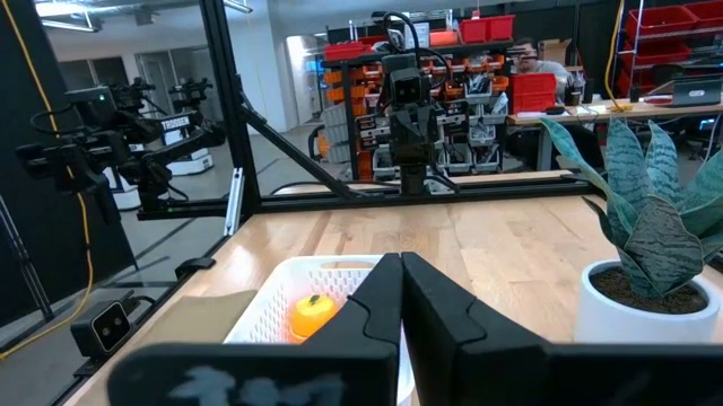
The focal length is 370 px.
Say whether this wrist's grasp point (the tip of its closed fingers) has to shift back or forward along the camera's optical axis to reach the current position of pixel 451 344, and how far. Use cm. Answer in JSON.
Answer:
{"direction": "back", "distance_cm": 4.9}

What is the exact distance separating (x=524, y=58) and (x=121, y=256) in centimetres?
276.6

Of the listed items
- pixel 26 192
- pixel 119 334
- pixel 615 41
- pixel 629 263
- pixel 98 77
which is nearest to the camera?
pixel 629 263

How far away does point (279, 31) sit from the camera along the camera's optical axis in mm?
4405

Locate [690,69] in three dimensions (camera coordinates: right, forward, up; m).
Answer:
(2.711, 2.991, 1.123)

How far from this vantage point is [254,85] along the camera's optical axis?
179.28 inches

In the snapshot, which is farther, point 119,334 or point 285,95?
point 285,95

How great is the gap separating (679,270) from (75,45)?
5383 millimetres

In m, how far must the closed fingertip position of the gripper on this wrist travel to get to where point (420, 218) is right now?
0.58

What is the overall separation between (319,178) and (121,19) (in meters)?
4.67

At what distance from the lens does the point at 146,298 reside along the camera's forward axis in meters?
0.49

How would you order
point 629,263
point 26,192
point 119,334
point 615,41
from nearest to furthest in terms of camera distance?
1. point 629,263
2. point 119,334
3. point 26,192
4. point 615,41

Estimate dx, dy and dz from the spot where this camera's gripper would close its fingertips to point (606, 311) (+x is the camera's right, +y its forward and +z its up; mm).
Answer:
(194, 194, -71)

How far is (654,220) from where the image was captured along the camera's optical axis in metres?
0.25

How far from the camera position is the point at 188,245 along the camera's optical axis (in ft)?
8.62

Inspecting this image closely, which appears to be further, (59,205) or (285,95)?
(285,95)

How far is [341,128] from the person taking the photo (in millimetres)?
2665

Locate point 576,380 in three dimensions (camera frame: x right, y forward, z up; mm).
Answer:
(20, 35, -17)

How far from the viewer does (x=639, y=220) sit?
0.869 ft

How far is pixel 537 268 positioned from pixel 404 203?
318 mm

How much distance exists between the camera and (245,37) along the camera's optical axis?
4430 mm

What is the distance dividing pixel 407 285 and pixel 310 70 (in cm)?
479.6

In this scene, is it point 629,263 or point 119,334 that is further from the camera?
point 119,334

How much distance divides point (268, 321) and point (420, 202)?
0.45m

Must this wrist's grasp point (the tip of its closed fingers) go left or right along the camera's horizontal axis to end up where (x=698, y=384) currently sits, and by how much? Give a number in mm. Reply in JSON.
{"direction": "right", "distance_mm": 22}

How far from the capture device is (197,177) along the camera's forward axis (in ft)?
12.78

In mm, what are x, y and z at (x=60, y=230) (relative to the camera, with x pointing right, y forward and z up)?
(-1722, 2061, -146)
